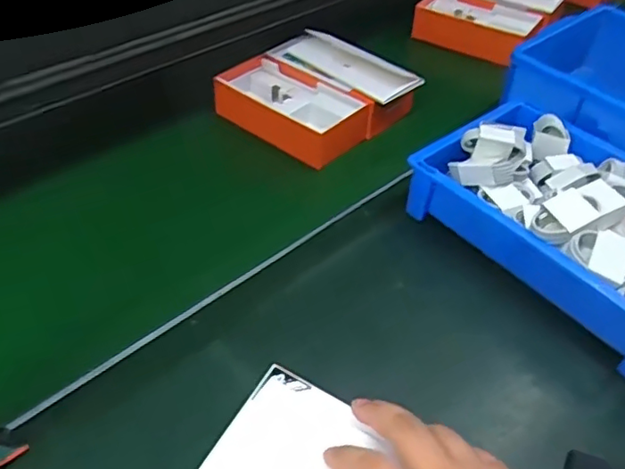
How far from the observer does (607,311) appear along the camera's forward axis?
0.51 metres

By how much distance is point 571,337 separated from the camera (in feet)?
1.80

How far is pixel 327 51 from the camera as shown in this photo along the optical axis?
78.1cm

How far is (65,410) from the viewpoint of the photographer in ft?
1.50

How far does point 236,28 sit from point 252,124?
0.39m

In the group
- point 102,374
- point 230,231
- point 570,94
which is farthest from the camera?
point 230,231

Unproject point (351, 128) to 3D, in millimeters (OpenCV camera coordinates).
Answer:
(49, -131, 722)

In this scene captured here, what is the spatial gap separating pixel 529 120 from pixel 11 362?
2.350ft

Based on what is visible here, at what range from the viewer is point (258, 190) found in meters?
0.92

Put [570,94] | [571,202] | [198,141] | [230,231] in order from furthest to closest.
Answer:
[198,141] > [230,231] > [570,94] > [571,202]

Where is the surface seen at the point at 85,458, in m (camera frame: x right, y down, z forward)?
(-0.174, 0.171, 0.443)

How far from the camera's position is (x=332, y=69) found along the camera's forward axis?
2.497 feet

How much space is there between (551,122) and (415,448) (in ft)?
1.48

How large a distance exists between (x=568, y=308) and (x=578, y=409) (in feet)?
0.30

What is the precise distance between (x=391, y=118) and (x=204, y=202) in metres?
0.33

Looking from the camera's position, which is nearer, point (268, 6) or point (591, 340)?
point (591, 340)

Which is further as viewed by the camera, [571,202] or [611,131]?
[611,131]

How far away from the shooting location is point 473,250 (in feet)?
2.00

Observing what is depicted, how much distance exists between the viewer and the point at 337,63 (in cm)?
76.5

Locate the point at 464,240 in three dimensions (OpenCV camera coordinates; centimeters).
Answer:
(16.2, 0.6, 61.5)

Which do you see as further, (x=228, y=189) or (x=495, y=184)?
(x=228, y=189)

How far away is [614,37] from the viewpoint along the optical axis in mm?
847

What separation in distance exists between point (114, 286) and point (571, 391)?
0.61m
